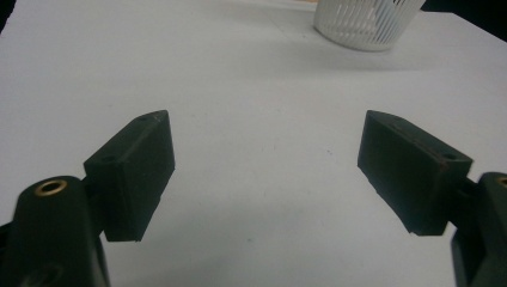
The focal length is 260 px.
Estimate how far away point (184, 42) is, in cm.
26.4
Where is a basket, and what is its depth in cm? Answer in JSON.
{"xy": [365, 22], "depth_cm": 31.6}
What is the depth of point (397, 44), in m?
0.40
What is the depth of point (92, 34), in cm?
24.0
